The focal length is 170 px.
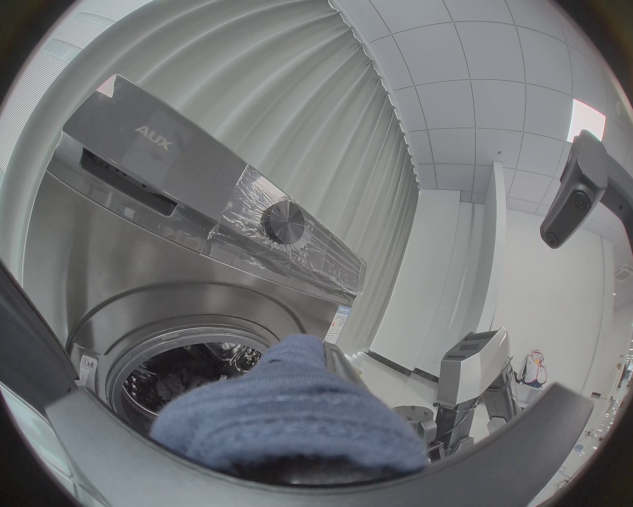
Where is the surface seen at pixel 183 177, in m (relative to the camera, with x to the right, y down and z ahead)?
(-0.132, -0.076, 0.136)

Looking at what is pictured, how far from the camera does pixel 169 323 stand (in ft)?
0.517

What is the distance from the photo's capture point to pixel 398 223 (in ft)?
6.941

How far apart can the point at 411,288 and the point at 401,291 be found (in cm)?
15.4

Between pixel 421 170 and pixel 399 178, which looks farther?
pixel 421 170

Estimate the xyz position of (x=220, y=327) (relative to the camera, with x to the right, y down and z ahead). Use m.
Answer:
(-0.132, 0.103, 0.205)

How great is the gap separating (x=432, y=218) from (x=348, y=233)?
2.100 metres

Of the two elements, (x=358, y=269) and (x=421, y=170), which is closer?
(x=358, y=269)

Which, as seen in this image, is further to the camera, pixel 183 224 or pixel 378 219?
pixel 378 219

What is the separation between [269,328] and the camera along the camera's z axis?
26.9 centimetres

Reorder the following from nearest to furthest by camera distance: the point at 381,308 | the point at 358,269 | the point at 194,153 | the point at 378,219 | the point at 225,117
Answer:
the point at 194,153
the point at 358,269
the point at 225,117
the point at 378,219
the point at 381,308

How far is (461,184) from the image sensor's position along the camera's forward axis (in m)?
2.177

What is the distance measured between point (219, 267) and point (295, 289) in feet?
0.427

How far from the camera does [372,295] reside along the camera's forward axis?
6.202 ft

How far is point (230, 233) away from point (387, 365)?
2.737 m

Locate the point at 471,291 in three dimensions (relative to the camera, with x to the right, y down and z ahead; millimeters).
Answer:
(2214, 553, 1875)

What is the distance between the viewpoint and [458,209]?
2294 millimetres

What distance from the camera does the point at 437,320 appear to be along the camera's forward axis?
1983 millimetres

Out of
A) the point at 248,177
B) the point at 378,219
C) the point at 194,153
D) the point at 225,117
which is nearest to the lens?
the point at 194,153

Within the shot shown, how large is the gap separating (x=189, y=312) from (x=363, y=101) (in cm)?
181.0

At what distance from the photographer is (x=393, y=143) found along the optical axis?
1.684 metres

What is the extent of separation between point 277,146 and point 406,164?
2.157 meters

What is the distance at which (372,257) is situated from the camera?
168.7 centimetres
